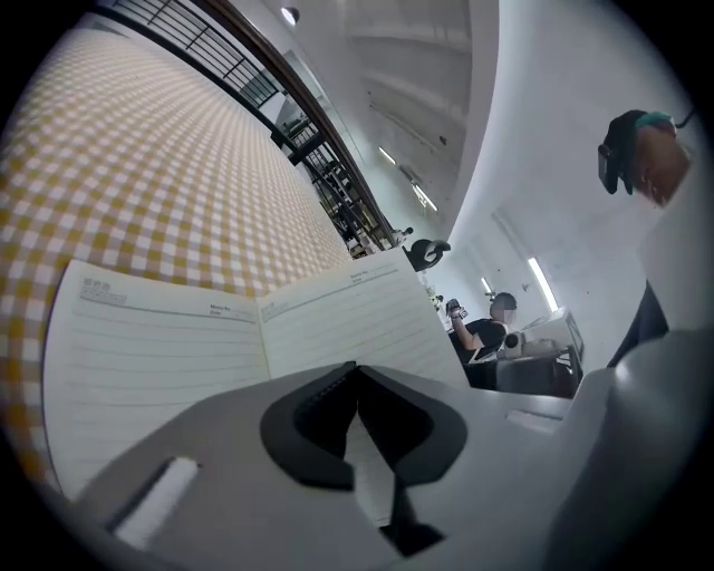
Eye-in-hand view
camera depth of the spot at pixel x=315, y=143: 75.7 cm
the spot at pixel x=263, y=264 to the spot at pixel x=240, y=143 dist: 33.6 cm
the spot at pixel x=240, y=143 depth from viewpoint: 26.9 cm
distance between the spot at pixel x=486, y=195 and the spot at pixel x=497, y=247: 244.0 cm
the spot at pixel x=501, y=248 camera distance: 388.5 cm
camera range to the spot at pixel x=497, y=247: 404.9 cm
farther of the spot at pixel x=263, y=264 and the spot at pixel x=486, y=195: the spot at pixel x=486, y=195
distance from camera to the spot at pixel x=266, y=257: 20.7 cm
